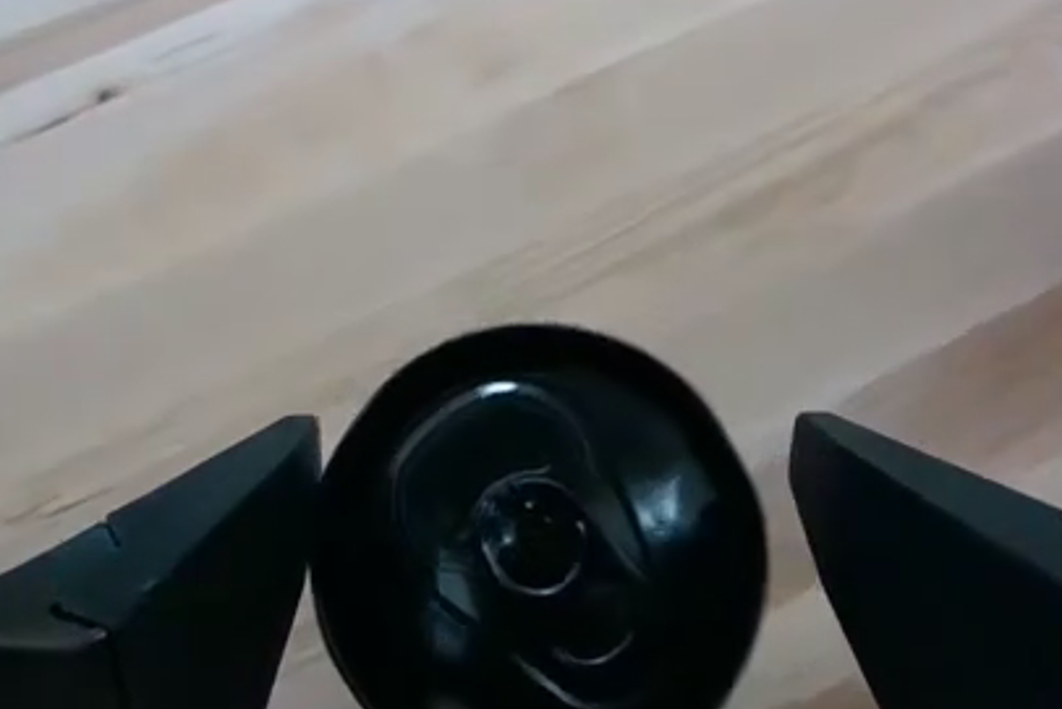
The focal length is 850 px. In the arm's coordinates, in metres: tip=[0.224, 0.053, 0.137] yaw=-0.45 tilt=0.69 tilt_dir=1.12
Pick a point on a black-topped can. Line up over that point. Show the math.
Black-topped can: at (540, 542)
Going straight down, the gripper lands at: (565, 455)
Offset right in the image ≈ -0.004 m
Offset up in the image ≈ -0.012 m
Image right, in the arm's axes = (cos(yaw), sin(yaw)) = (cos(-0.45), sin(-0.45)) = (0.900, -0.435)
Image up, in the arm's axes = (-sin(yaw), cos(yaw)) = (0.435, 0.900)
Move = offset right · image right + offset up · image up = -0.004 · (0.900, -0.435) + (-0.012) · (0.435, 0.900) = (-0.009, -0.009) m
Target = tip + move = (0.224, 0.053) + (-0.009, -0.009) = (0.215, 0.044) m
Distance to move = √((-0.009)² + (-0.009)²) = 0.013 m
Lined up to begin with (within 0.02 m)? 0.013 < 0.02, so yes
